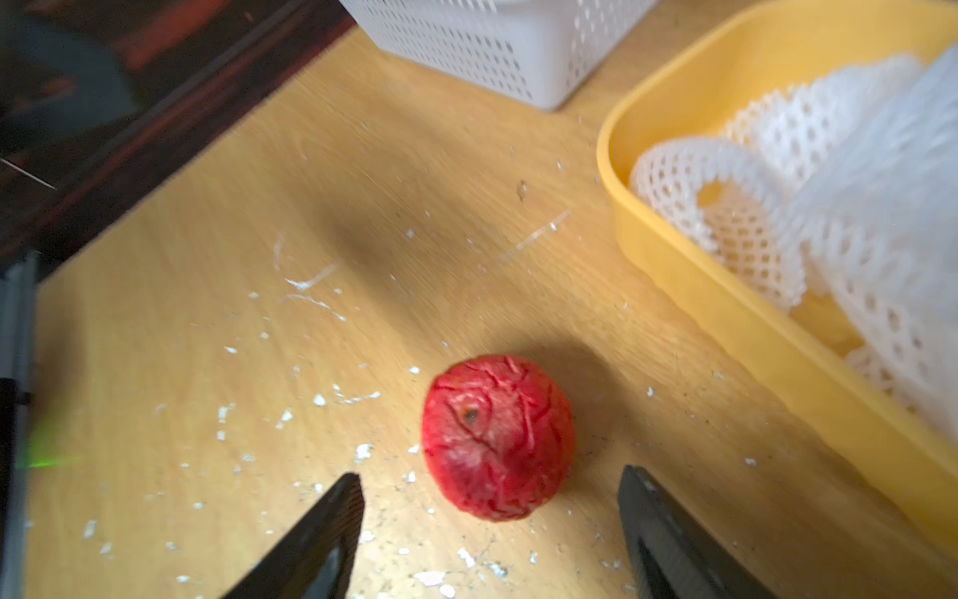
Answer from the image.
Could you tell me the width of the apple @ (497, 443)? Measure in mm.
62 mm
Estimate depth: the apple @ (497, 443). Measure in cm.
12.4 cm
